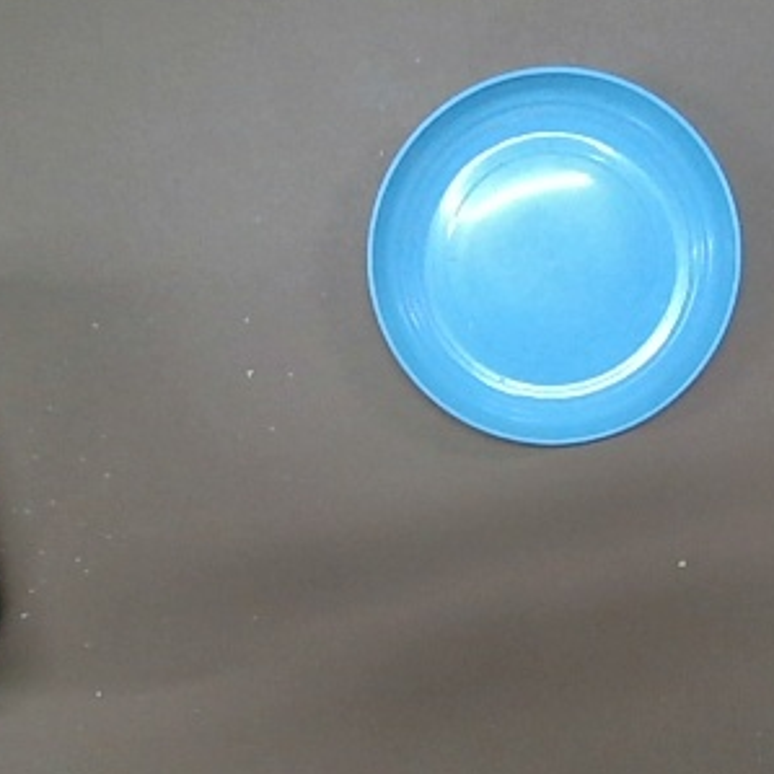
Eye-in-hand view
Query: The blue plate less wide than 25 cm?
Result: yes
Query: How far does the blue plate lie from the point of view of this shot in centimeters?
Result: 55.0 cm
